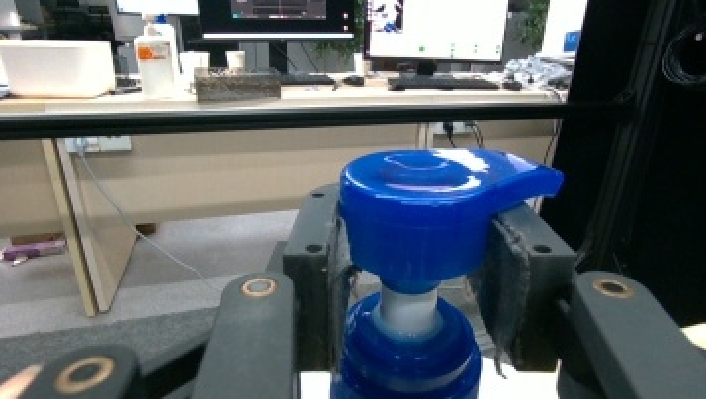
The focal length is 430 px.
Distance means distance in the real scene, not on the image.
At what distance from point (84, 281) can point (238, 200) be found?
580mm

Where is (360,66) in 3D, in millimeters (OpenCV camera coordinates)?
(35, -570, 1806)

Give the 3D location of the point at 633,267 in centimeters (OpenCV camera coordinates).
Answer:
(93.1, 22.6, 137.7)

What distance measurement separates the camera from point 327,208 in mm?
95

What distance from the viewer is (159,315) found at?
5.142ft

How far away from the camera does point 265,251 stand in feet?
6.53

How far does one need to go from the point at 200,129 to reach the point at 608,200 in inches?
47.93

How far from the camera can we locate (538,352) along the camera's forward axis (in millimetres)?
79

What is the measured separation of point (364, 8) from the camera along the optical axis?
1.68 meters

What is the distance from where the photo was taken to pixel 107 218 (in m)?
1.46

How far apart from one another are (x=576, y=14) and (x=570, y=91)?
1.32m

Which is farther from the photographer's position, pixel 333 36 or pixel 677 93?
pixel 333 36

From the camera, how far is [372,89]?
160.4 centimetres

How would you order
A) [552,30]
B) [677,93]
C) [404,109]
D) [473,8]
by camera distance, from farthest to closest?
1. [552,30]
2. [473,8]
3. [677,93]
4. [404,109]

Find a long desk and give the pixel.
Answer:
(258, 105)

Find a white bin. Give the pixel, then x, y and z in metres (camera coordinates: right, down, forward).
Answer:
[50,68], at (-0.888, -0.387, 1.274)

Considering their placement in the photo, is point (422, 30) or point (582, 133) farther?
point (422, 30)

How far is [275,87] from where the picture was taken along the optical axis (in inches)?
54.77

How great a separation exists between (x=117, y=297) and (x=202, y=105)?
845mm
